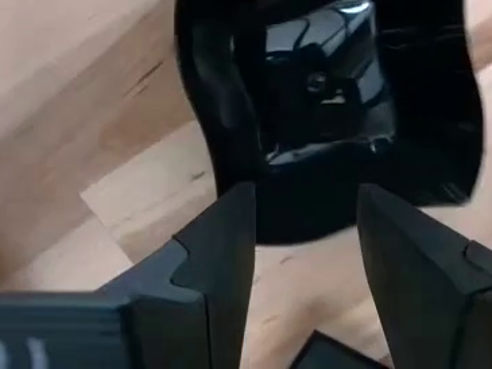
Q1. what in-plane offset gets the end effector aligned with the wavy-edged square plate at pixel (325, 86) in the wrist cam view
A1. 1 cm right, 2 cm up

